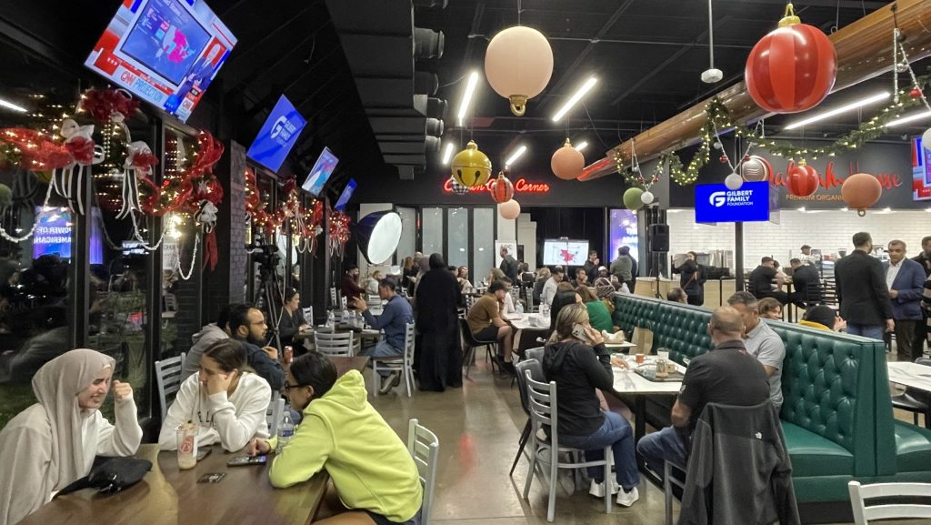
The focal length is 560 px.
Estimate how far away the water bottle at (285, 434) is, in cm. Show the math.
Endpoints: (292, 416), (276, 452)
Real size ≈ 16.7 cm
Size in pixels = sqrt((292 - 276)^2 + (452 - 416)^2) = 39 px
Depth = focal length * real size / size in pixels = 560 * 16.7 / 39 = 239.8 cm
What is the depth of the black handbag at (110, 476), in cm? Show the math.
Endpoints: (56, 494), (152, 463)
Real size ≈ 35.8 cm
Size in pixels = sqrt((152 - 56)^2 + (494 - 463)^2) = 101 px
Depth = focal length * real size / size in pixels = 560 * 35.8 / 101 = 198.5 cm
